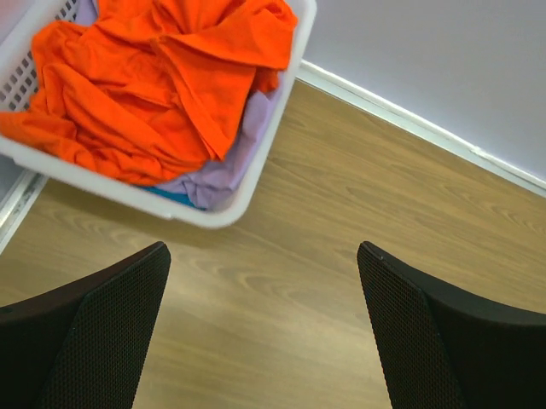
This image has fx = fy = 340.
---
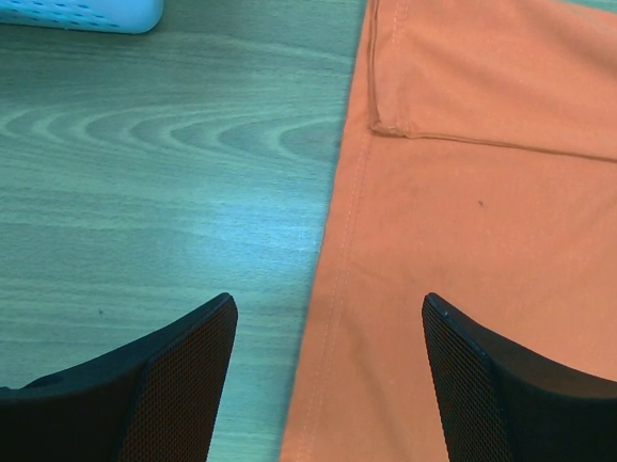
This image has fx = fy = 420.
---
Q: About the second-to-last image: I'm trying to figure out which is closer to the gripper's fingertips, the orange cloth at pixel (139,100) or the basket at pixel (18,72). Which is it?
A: The orange cloth.
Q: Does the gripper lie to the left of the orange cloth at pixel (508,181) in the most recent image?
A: Yes.
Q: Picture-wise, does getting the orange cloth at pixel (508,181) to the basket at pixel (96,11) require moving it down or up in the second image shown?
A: Up.
